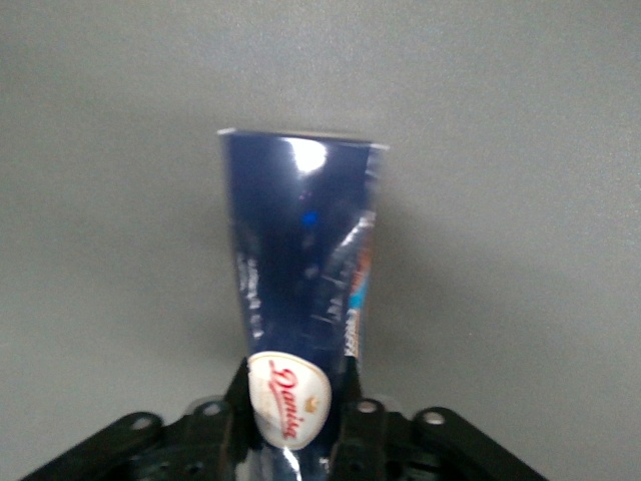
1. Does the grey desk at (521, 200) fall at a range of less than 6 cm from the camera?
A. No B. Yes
A
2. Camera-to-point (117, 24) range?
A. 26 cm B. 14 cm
B
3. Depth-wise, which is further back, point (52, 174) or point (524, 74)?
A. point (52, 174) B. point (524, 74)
A
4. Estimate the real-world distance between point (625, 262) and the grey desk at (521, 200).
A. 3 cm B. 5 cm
B
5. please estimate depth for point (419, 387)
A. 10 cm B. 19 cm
B
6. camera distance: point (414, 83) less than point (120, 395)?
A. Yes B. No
A
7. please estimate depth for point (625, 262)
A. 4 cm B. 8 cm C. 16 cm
C
